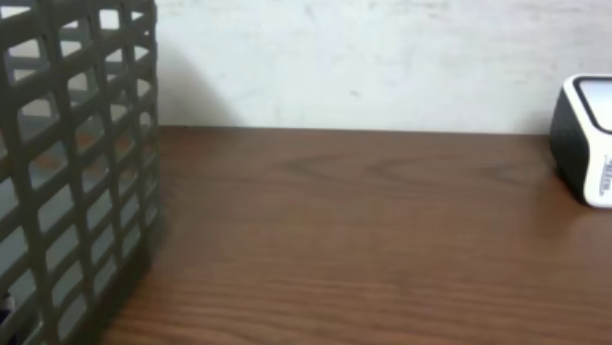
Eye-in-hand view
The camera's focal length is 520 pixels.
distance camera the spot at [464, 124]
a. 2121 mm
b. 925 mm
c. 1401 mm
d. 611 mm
d. 611 mm
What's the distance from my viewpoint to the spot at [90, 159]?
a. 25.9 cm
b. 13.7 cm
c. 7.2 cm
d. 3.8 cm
a. 25.9 cm
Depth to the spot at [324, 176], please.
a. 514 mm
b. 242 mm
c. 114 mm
a. 514 mm
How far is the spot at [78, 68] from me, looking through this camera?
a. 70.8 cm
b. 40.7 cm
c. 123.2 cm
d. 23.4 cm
d. 23.4 cm
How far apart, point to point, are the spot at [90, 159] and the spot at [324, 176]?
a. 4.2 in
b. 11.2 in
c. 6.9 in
b. 11.2 in
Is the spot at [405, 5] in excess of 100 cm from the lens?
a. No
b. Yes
a. No
